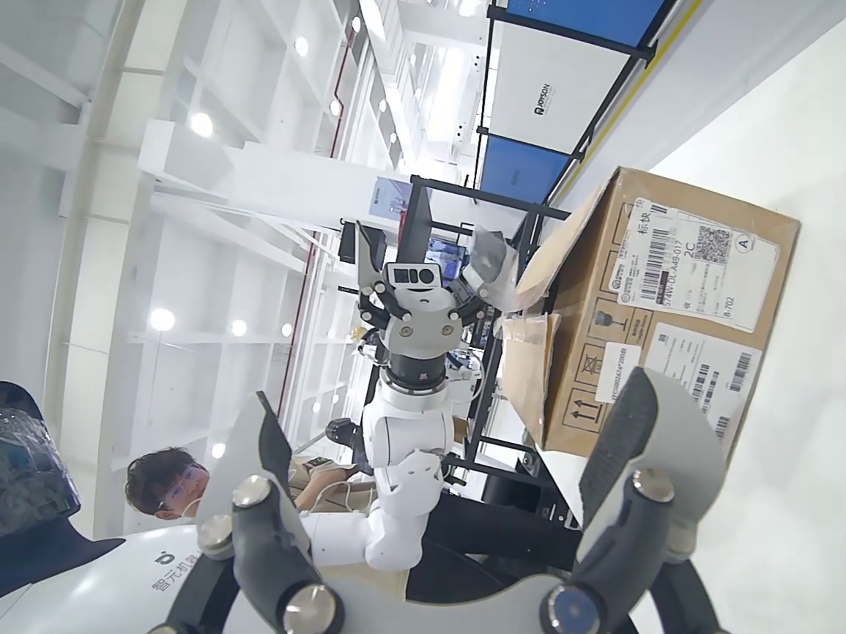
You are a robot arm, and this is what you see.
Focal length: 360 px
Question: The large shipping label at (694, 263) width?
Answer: Roughly 82 millimeters.

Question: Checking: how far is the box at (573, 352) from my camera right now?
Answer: Roughly 301 millimeters.

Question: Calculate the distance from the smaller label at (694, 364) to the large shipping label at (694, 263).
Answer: Roughly 85 millimeters.

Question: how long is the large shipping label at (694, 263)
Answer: Roughly 133 millimeters.

